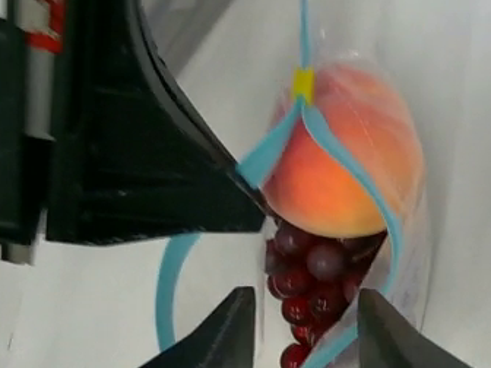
How far in front of the tool tip does the peach located at column 310, row 189 sit along the gripper's axis, ignoring sideways offset (millimetres)? Number only.
90
State the lateral offset of the bag located at column 336, row 164 with respect to the gripper tips. [millimetres]
right: 13
How much reach is still needed along the approach axis to get level with the bag located at column 336, row 164 (millimetres)? Number only.
91
